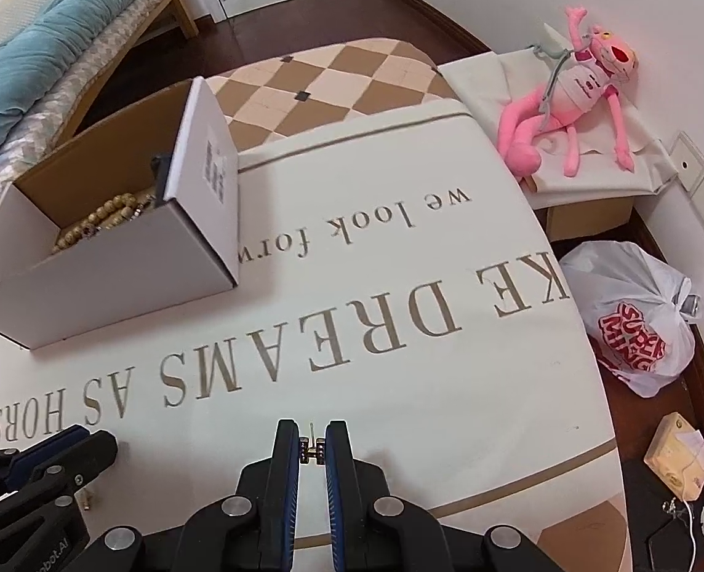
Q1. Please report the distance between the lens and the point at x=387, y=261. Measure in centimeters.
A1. 19.4

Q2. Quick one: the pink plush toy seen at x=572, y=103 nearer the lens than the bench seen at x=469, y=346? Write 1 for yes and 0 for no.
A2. 0

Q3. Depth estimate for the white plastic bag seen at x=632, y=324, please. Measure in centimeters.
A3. 42.7

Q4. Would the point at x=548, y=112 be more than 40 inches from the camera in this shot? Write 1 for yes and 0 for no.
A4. 0

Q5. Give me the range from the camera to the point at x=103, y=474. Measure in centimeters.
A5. 15.1

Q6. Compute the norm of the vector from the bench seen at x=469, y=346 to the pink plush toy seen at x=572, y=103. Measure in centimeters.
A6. 65.7

